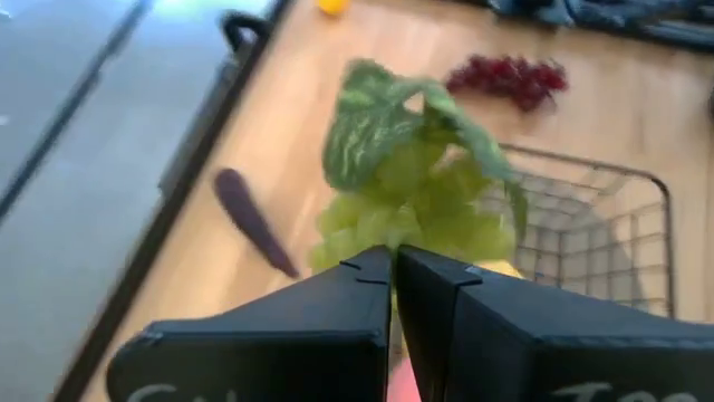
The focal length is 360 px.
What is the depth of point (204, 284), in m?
0.436
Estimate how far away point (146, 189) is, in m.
1.418
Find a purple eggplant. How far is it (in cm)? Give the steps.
Location: (231, 189)
Endpoints: (221, 172), (278, 269)
Size in the image = sqrt((278 - 221)**2 + (269 - 172)**2) = 113 px
True size ~ 14.2 cm
Depth = focal length * true size / size in the image = 360 * 14.2 / 113 = 45.2 cm
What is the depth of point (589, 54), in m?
0.529
